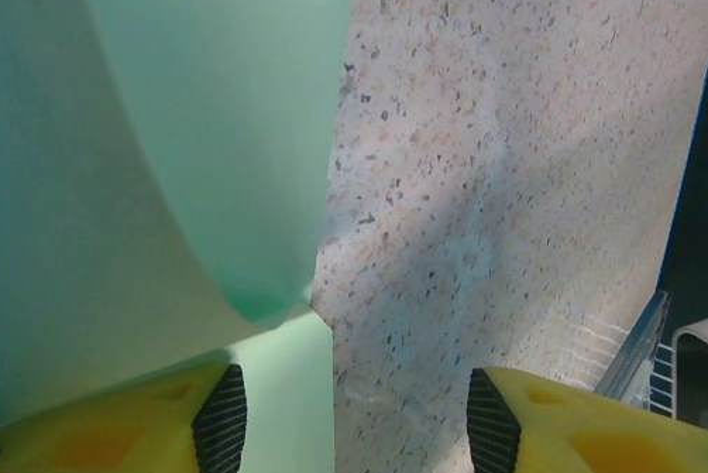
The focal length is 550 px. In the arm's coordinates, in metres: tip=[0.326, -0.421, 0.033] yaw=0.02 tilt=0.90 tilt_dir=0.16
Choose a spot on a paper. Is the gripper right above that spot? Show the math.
Paper: at (151, 133)
Where the gripper would land: (280, 347)
Offset right in the picture ≈ -0.021 m
Offset up in the picture ≈ 0.045 m
Picture right, in the arm's axes = (cos(yaw), sin(yaw)) = (cos(0.02), sin(0.02)) = (1.000, 0.020)
Picture up, in the arm's axes = (-sin(yaw), cos(yaw)) = (-0.020, 1.000)
Move = offset right × picture right + offset up × picture up = -0.021 × (1.000, 0.020) + 0.045 × (-0.020, 1.000) = (-0.022, 0.045) m
Goal = tip + move = (0.326, -0.421) + (-0.022, 0.045) = (0.304, -0.376) m
Length of the move = √((-0.022)² + 0.045²) = 0.050 m
Lined up (within 0.02 m)? 0.050 ≥ 0.02, so no
